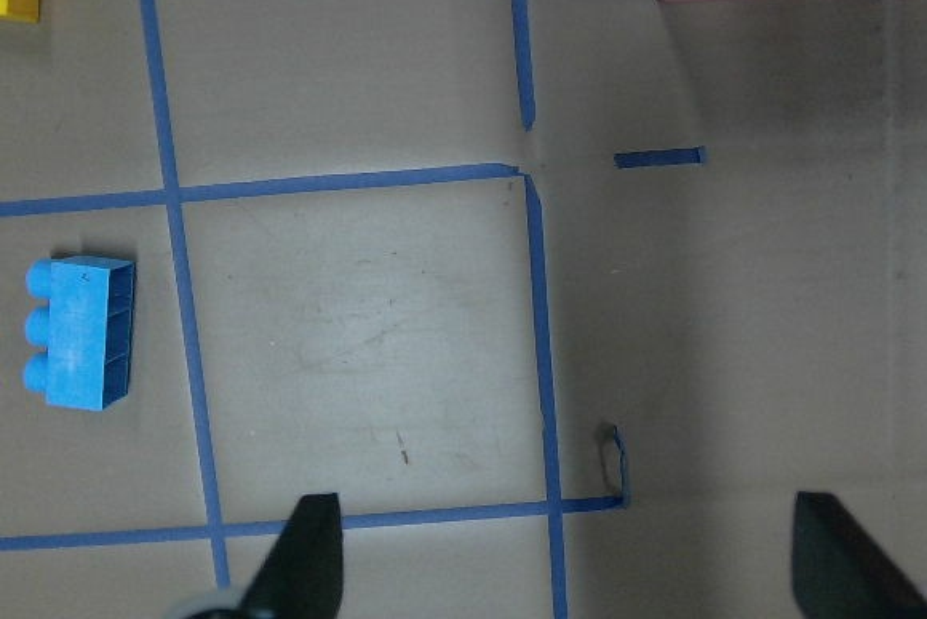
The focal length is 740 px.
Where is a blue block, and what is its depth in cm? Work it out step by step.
Position in the image: (80, 330)
Endpoints: (76, 408), (81, 254)
Size in the image = √((81 − 76)² + (408 − 254)²) = 154 px
Actual size ≈ 10.0 cm
Depth = focal length × actual size ÷ size in the image = 740 × 10.0 ÷ 154 = 48.1 cm
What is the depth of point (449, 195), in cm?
49.6
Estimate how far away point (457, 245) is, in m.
0.50
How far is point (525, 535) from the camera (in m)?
0.53
